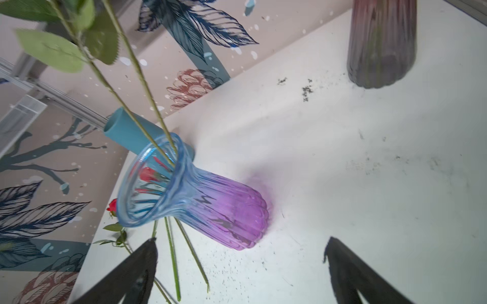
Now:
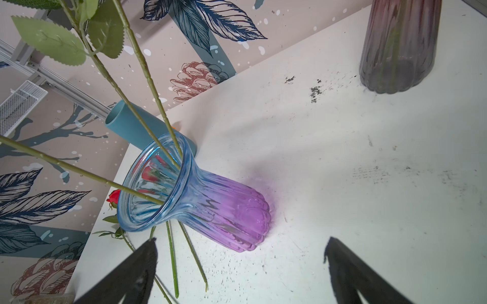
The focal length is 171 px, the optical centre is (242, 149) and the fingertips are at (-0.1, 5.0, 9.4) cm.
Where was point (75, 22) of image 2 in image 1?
[73, 33]
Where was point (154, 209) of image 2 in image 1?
[152, 207]
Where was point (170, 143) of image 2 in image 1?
[166, 143]
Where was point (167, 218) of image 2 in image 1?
[164, 213]
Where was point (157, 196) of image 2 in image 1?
[155, 195]
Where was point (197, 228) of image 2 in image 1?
[196, 226]
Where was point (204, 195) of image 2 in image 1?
[200, 191]
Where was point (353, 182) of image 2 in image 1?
[347, 174]
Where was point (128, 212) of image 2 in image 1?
[127, 211]
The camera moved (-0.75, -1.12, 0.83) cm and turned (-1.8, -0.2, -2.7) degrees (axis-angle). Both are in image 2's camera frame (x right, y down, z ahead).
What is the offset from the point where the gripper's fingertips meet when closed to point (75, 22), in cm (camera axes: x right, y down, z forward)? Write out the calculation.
In image 1: (73, 33)
Lens distortion: small
Without the rotation = (73, 33) rotated by (1.8, 0.2, 2.7) degrees = (76, 17)
Parallax in y = 17 - 22 = -5 px, too small to triangulate
Depth ≈ 15.9 cm
Right of the camera ≈ -15.6 cm
Down from the camera ≈ -11.1 cm
Offset = (right, down, depth) - fingertips = (-15.6, -11.1, 15.9) - (-0.1, 5.0, 9.4) = (-15.5, -16.1, 6.5) cm
Between the fingers? no
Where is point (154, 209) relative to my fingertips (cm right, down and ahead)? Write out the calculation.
In image 1: (152, 207)
Lens distortion: small
Without the rotation = (152, 207) rotated by (1.8, 0.2, 2.7) degrees = (151, 197)
Parallax in y = 197 - 209 = -12 px
Pixels from centre = 197 - 149 = 48 px
Depth = (focal length * move down - pixels from centre * move ahead) / parallax = (171 * (-1.12) - 48 * 0.83) / (-12) = (-191.52 - 39.84) / (-12) = -231.36 / (-12) = 19.3 cm
Right of the camera ≈ -10.0 cm
Down from the camera ≈ 6.4 cm
Offset = (right, down, depth) - fingertips = (-10.0, 6.4, 19.3) - (-0.1, 5.0, 9.4) = (-9.9, 1.4, 9.9) cm
Between the fingers? no
